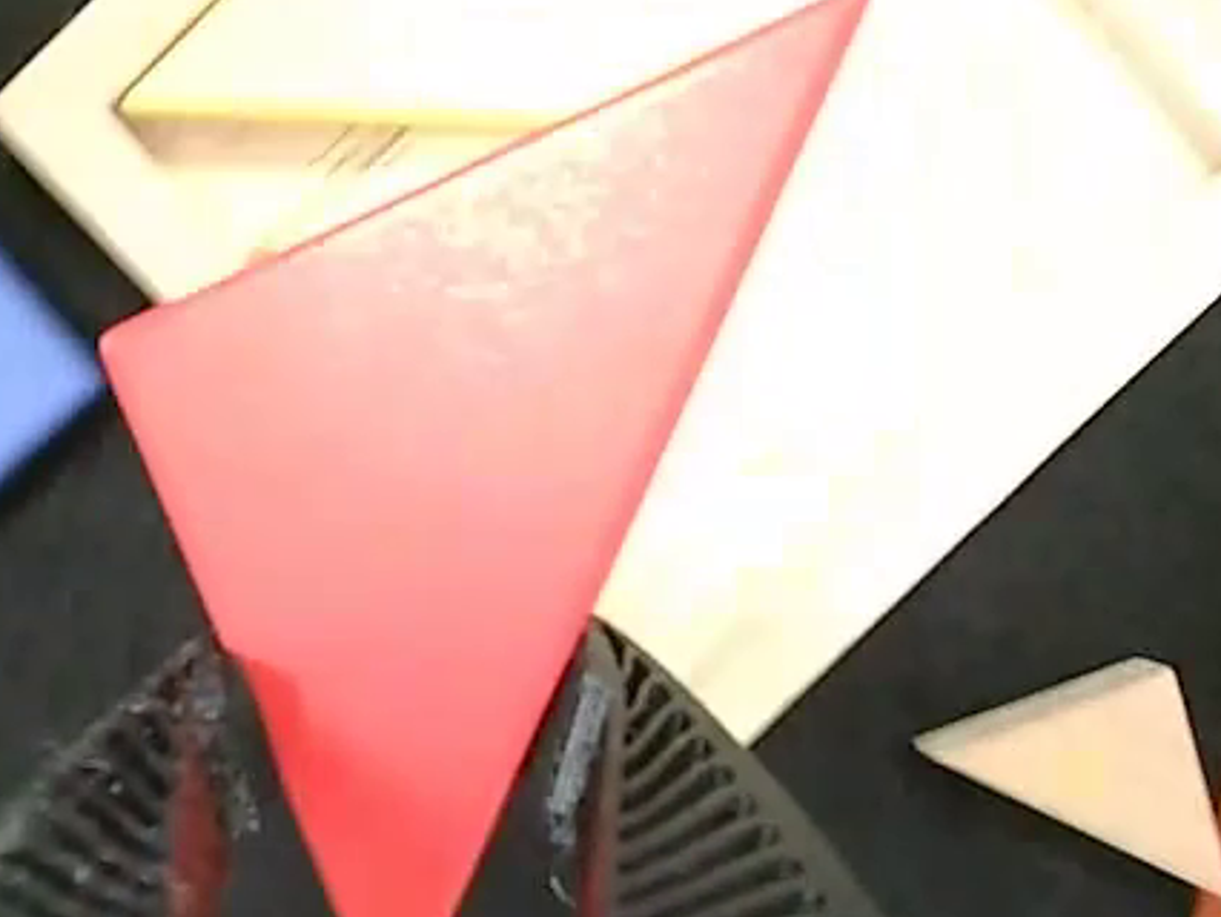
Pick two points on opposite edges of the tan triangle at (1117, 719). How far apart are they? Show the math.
Physical span ~ 2.5 cm
Edges: (1067, 826), (1146, 661)
Span in the image = sqrt((1146 - 1067)**2 + (826 - 661)**2) = 183 px
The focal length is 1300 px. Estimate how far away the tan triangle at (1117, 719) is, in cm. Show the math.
Depth = focal length * physical span / span in the image = 1300 * 2.5 / 183 = 17.8 cm
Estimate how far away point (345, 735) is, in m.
0.127
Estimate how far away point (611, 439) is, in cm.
12.6
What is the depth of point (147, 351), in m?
0.128
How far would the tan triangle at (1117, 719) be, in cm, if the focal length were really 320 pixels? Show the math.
Depth = focal length * physical span / span in the image = 320 * 2.5 / 183 = 4.4 cm
